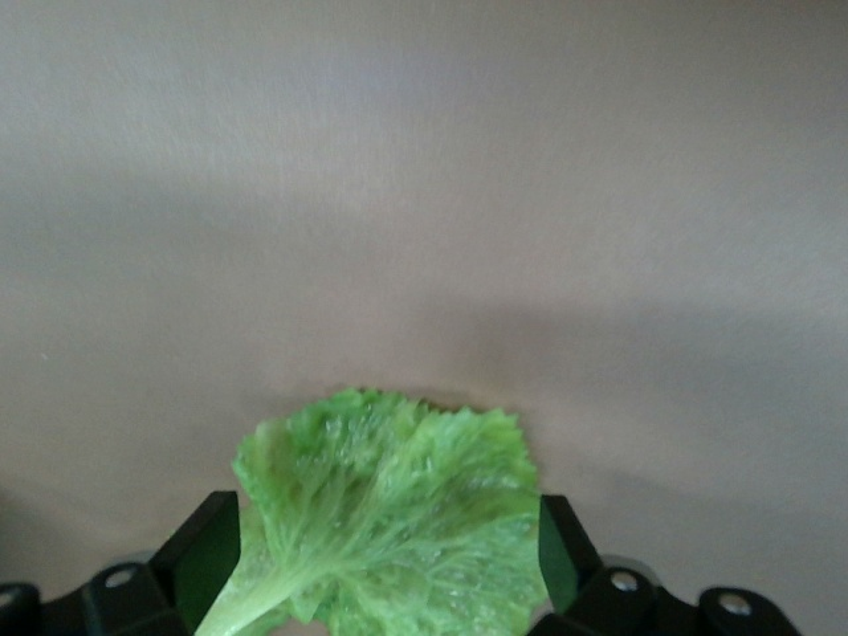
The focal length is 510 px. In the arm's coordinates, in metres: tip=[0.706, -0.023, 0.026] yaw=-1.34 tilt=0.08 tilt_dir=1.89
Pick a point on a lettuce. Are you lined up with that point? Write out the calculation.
Lettuce: at (390, 520)
Going straight down, the gripper lands at: (399, 487)
Error right in the image ~ -0.003 m
Error up in the image ~ -0.012 m
Image right, in the arm's axes = (cos(yaw), sin(yaw)) = (cos(-1.34), sin(-1.34)) = (0.229, -0.973)
Image up, in the arm's axes = (-sin(yaw), cos(yaw)) = (0.973, 0.229)
Move = error right * image right + error up * image up = -0.003 * (0.229, -0.973) + (-0.012) * (0.973, 0.229) = (-0.012, 0.000) m
New position = tip + move = (0.706, -0.023) + (-0.012, 0.000) = (0.694, -0.023) m
Distance to move = sqrt((-0.012)**2 + 0.000**2) = 0.012 m
Lined up (within 0.02 m)? 0.012 < 0.02, so yes
